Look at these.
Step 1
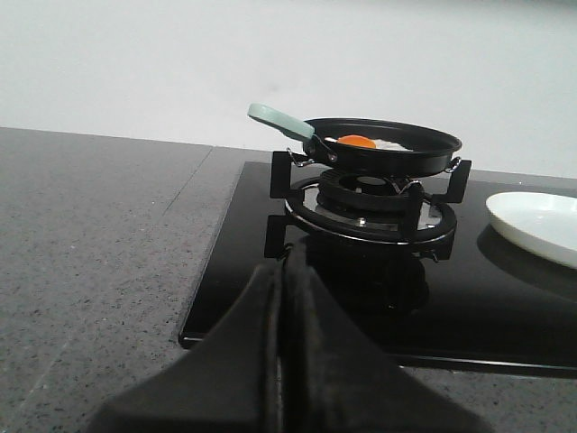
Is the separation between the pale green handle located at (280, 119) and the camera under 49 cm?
Yep.
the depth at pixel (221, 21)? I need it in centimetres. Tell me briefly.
The depth is 66 cm.
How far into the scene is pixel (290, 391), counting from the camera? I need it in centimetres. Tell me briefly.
Around 8 cm.
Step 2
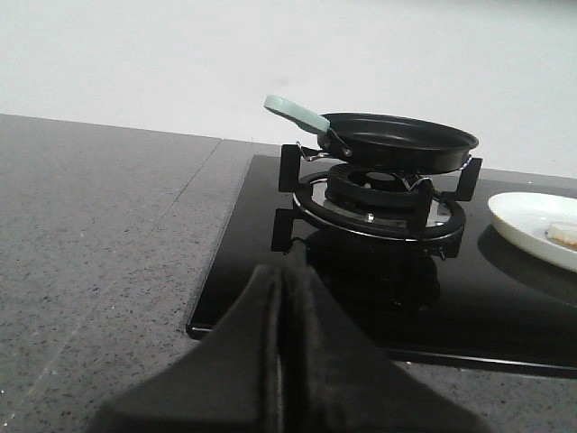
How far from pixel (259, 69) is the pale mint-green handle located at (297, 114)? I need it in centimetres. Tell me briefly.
I get 36 cm.
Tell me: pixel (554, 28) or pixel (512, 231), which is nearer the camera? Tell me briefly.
That's pixel (512, 231).
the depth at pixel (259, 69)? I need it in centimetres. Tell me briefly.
Depth: 68 cm.
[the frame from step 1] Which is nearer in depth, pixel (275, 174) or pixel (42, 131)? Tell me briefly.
Pixel (275, 174) is closest.
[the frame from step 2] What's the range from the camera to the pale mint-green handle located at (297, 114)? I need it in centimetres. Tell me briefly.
Looks like 35 cm.
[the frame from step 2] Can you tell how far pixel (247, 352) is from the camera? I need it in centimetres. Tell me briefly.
Close to 7 cm.
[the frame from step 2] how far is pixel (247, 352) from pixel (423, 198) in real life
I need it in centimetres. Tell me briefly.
The distance is about 35 cm.
